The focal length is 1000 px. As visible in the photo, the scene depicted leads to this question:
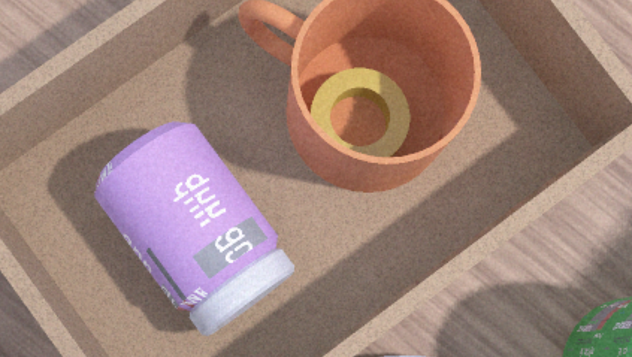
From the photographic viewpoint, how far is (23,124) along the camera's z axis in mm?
505

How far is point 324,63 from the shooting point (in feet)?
1.83

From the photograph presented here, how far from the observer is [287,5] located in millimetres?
568

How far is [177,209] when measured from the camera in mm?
481

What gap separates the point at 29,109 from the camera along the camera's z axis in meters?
0.49

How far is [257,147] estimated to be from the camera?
1.814 feet

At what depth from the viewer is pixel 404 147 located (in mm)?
554
